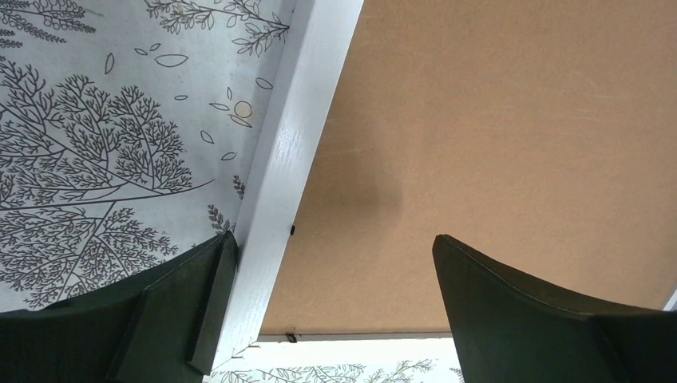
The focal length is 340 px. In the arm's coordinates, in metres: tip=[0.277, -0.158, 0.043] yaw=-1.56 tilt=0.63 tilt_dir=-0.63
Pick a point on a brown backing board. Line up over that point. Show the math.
Brown backing board: at (499, 141)
Spot straight below the gripper: (317, 217)
Offset right in the picture: about 0.104 m
Offset up in the picture: about 0.030 m
Picture right, in the arm's axes = (cos(yaw), sin(yaw)) = (cos(-1.56), sin(-1.56)) = (0.011, -1.000)
Picture up, in the arm's axes = (-sin(yaw), cos(yaw)) = (1.000, 0.011)
Move = offset right * picture right + offset up * picture up = 0.104 * (0.011, -1.000) + 0.030 * (1.000, 0.011) = (0.031, -0.104) m
New position = tip + move = (0.277, -0.158) + (0.031, -0.104) = (0.308, -0.262) m
Length of the move = sqrt(0.031^2 + (-0.104)^2) = 0.109 m
Lined up to begin with (within 0.02 m)? 0.109 >= 0.02, so no
